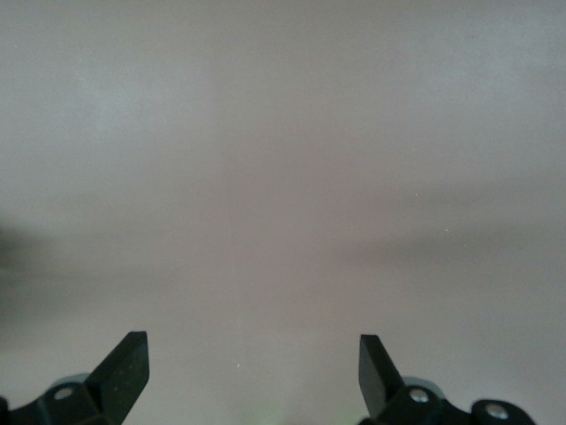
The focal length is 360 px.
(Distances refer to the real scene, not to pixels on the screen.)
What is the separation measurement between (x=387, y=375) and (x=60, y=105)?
606 millimetres

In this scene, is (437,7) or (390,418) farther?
(437,7)

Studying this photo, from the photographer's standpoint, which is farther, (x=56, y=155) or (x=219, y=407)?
(x=219, y=407)

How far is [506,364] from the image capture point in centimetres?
63.5

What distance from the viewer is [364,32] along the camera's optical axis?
0.513 metres

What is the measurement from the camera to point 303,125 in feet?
1.787

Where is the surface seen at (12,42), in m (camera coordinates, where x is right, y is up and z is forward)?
(-0.398, 0.251, 0.521)

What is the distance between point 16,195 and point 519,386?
0.927m

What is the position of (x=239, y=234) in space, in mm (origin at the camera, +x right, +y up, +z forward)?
(-70, -36, 585)

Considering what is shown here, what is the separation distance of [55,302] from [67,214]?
0.163 metres

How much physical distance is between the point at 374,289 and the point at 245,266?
0.220m

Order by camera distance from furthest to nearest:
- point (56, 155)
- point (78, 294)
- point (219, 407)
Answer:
point (219, 407) > point (78, 294) > point (56, 155)

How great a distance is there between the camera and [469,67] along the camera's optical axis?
523mm

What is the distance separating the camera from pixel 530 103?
53.3 centimetres

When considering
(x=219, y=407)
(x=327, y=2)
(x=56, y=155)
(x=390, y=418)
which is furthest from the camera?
(x=219, y=407)

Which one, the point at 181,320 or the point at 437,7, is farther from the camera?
the point at 181,320

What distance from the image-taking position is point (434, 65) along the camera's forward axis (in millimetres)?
522

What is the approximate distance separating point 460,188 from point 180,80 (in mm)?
462

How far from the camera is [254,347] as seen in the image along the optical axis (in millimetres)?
633

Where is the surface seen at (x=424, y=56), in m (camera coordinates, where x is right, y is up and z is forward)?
(0.206, 0.228, 0.520)

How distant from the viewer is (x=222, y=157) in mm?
557

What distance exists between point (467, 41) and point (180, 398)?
2.499 ft

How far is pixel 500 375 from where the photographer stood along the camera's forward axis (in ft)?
2.100
